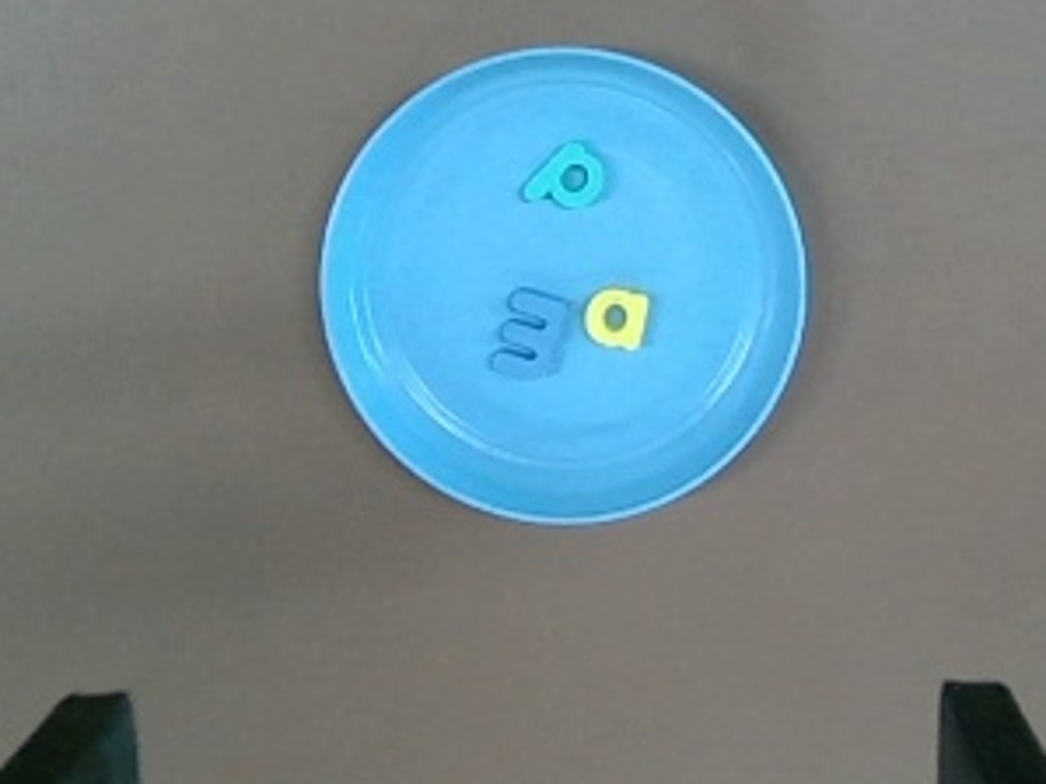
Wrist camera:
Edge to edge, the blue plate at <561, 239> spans 197 mm.
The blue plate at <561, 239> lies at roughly 567 mm from the camera.
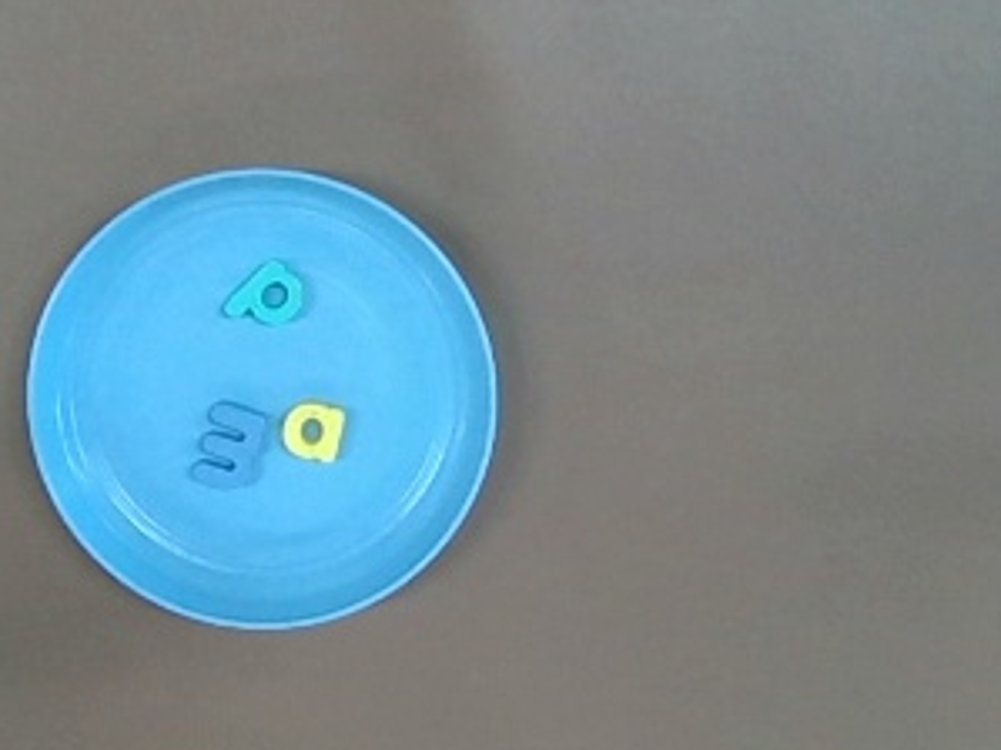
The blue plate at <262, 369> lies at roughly 563 mm from the camera.
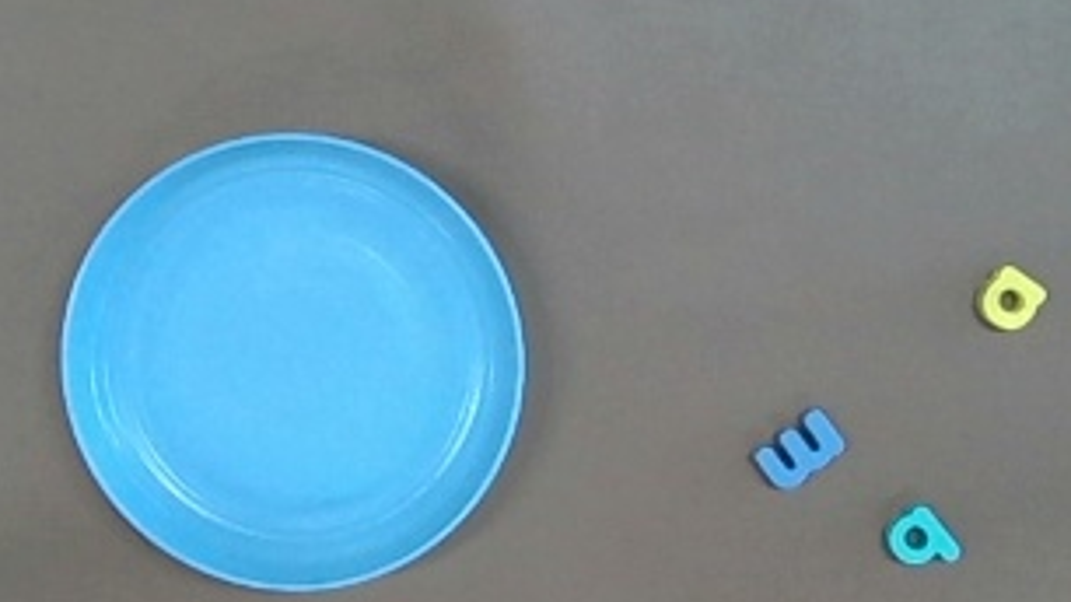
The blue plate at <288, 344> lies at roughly 597 mm from the camera.
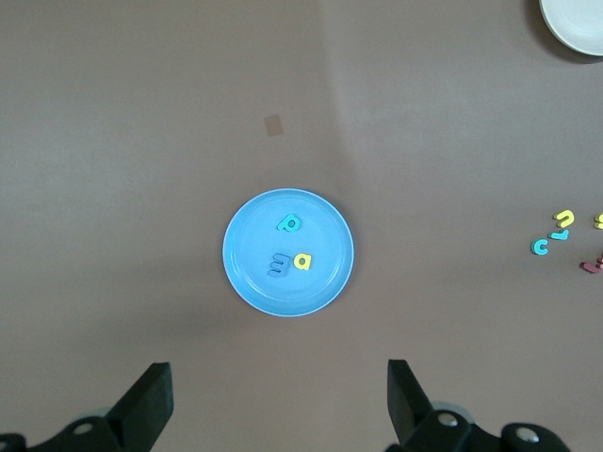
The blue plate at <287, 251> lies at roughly 569 mm from the camera.
